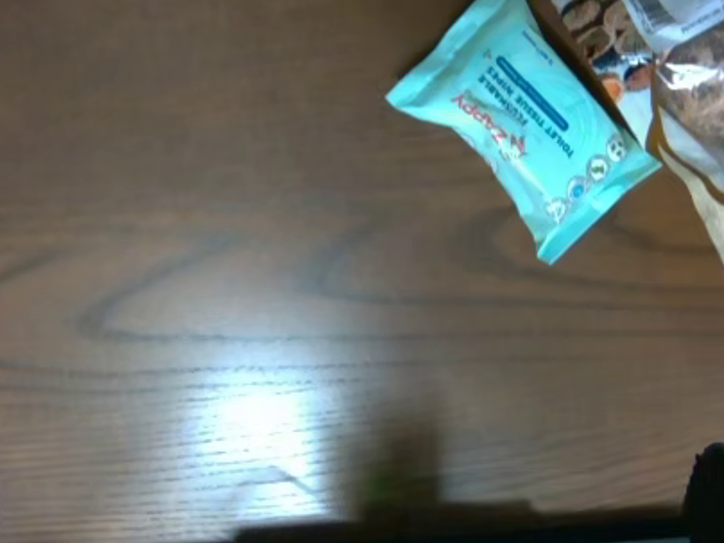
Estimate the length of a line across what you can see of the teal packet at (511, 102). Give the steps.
Real span ≈ 12.4 cm
Opposite edges: (445, 34), (612, 205)
Span in the image = sqrt((612 - 445)^2 + (205 - 34)^2) = 239 px
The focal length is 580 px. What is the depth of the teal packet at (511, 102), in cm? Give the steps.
Distance = focal length * real span / span in the image = 580 * 12.4 / 239 = 30.1 cm
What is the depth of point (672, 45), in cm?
27.8
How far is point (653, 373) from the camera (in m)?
0.349
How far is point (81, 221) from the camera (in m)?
0.342
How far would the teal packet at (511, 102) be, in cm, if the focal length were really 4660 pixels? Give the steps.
Distance = focal length * real span / span in the image = 4660 * 12.4 / 239 = 241.8 cm
